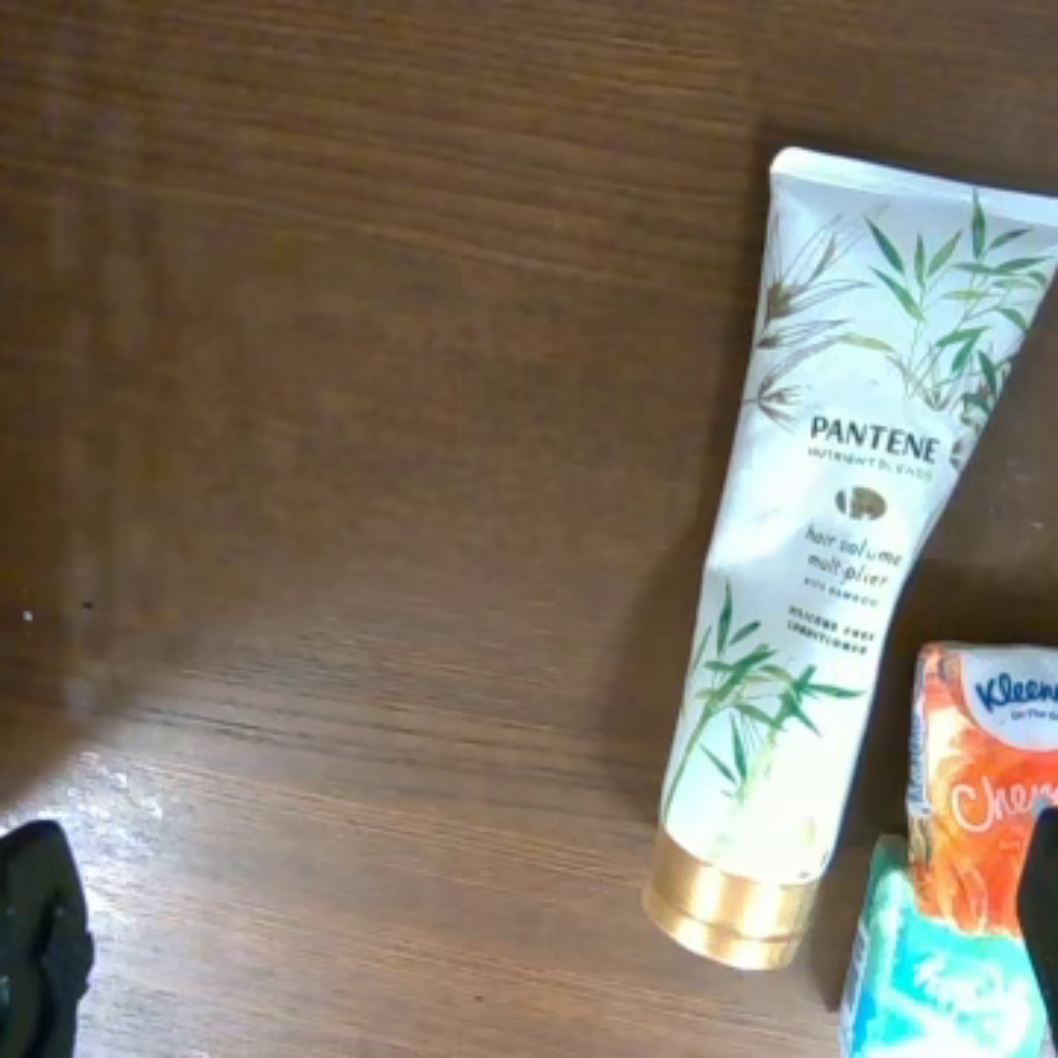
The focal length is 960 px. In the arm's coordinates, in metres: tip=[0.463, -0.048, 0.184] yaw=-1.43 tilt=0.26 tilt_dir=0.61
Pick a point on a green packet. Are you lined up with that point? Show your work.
Green packet: pixel (944, 988)
Where the gripper would land: (633, 505)
Offset right in the picture ≈ 0.094 m
Offset up in the picture ≈ -0.134 m
Picture right, in the arm's axes = (cos(yaw), sin(yaw)) = (cos(-1.43), sin(-1.43)) = (0.140, -0.990)
Picture up, in the arm's axes = (-sin(yaw), cos(yaw)) = (0.990, 0.140)
Move = offset right × picture right + offset up × picture up = 0.094 × (0.140, -0.990) + (-0.134) × (0.990, 0.140) = (-0.119, -0.112) m
New position = tip + move = (0.463, -0.048) + (-0.119, -0.112) = (0.344, -0.160) m
Length of the move = √((-0.119)² + (-0.112)²) = 0.163 m
Lined up (within 0.02 m)? 0.163 ≥ 0.02, so no
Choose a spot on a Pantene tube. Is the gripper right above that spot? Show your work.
Pantene tube: pixel (912, 260)
Where the gripper would land: (633, 505)
Offset right in the picture ≈ 0.067 m
Offset up in the picture ≈ 0.068 m
Picture right, in the arm's axes = (cos(yaw), sin(yaw)) = (cos(-1.43), sin(-1.43)) = (0.140, -0.990)
Picture up, in the arm's axes = (-sin(yaw), cos(yaw)) = (0.990, 0.140)
Move = offset right × picture right + offset up × picture up = 0.067 × (0.140, -0.990) + 0.068 × (0.990, 0.140) = (0.077, -0.057) m
New position = tip + move = (0.463, -0.048) + (0.077, -0.057) = (0.540, -0.105) m
Length of the move = √(0.077² + (-0.057)²) = 0.096 m
Lined up (within 0.02 m)? 0.096 ≥ 0.02, so no
